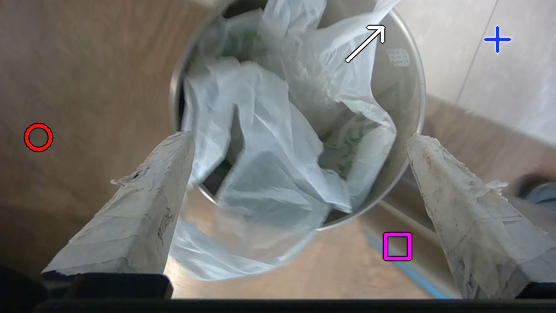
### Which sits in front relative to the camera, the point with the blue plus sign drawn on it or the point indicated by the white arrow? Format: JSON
{"result": "point indicated by the white arrow"}

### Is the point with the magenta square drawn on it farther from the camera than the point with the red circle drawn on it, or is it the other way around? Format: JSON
{"result": "point with the magenta square drawn on it"}

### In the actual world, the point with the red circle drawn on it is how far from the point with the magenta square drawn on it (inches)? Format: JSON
{"result_in": 24.7}

